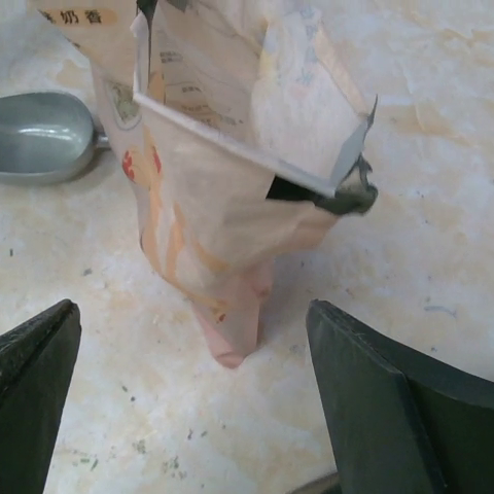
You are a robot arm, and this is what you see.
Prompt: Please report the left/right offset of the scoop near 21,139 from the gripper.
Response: 161 millimeters left or so.

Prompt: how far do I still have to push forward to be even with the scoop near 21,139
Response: Around 248 millimeters forward.

